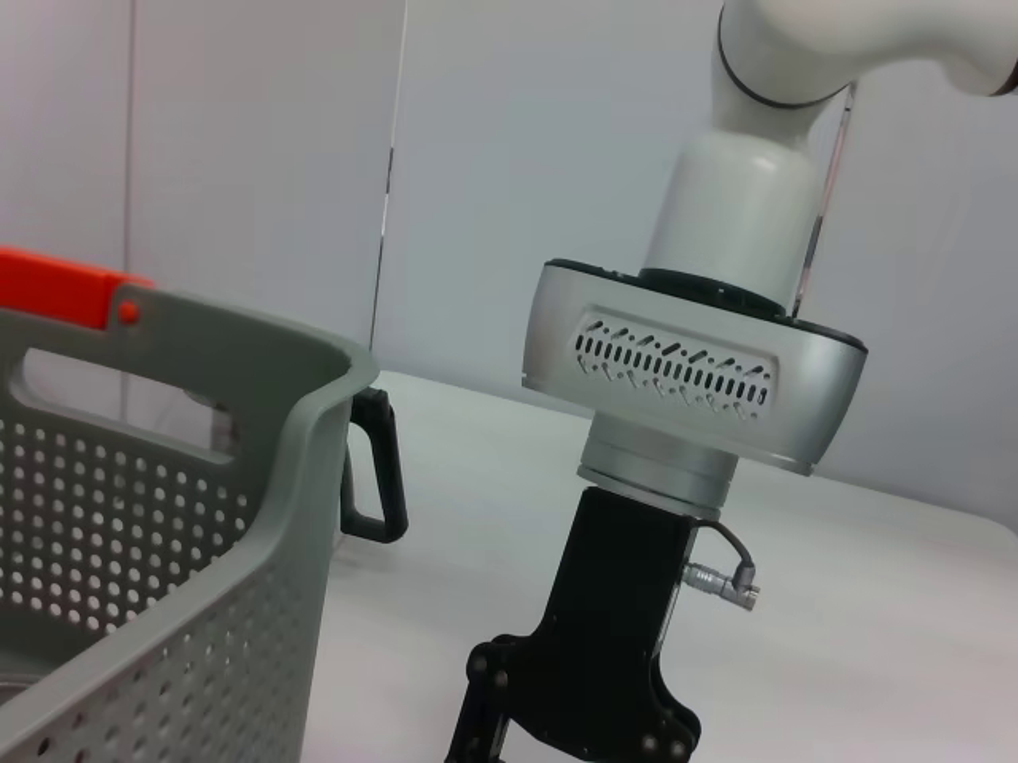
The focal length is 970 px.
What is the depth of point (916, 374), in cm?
83.4
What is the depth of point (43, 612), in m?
0.431
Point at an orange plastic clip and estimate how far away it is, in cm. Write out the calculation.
Location: (40, 285)
Endpoints: (64, 320), (76, 264)
Span in pixels = √((76 - 64)² + (320 - 264)²) = 57 px
Real span ≈ 2.3 cm
Distance = focal length × real span / span in pixels = 970 × 2.3 / 57 = 39.1 cm
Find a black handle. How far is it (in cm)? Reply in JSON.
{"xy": [373, 414], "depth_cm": 54.9}
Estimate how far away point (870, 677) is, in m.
0.553
